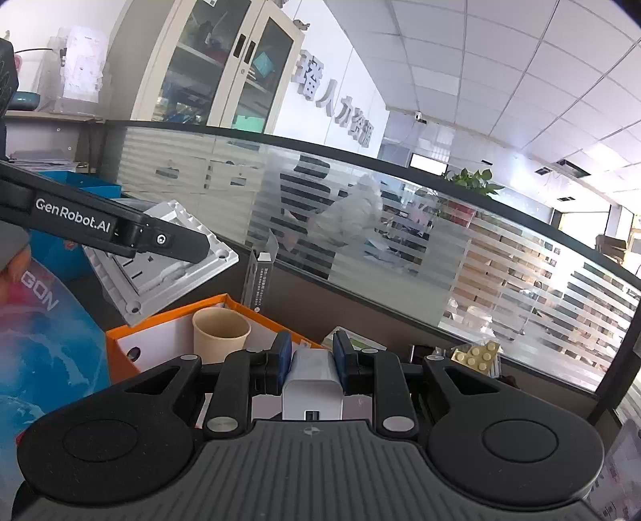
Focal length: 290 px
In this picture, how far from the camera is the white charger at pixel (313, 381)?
Approximately 95 millimetres.
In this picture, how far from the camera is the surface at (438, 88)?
Approximately 2932 millimetres.
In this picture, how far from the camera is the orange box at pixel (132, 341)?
Approximately 285 millimetres.
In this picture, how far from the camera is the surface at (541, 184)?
Approximately 3766 millimetres.
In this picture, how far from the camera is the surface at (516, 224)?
Approximately 359 millimetres.
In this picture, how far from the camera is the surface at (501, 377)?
Approximately 374 millimetres.
